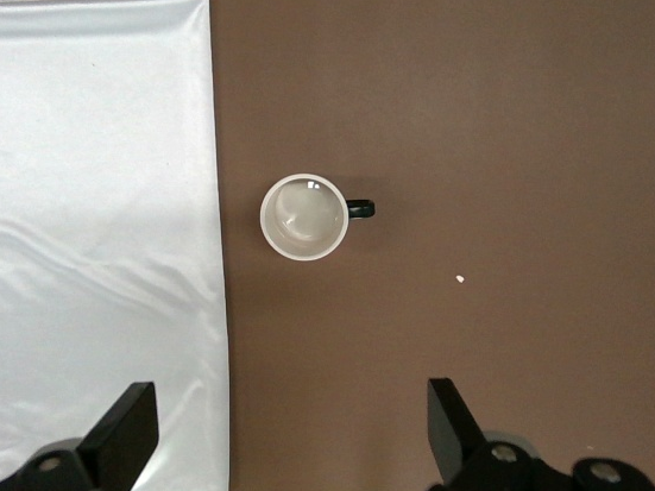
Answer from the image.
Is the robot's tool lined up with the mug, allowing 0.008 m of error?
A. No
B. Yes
A. No
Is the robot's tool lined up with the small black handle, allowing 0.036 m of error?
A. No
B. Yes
A. No
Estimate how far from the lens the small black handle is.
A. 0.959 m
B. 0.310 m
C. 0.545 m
C. 0.545 m
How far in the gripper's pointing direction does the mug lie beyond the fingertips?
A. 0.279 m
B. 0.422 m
B. 0.422 m
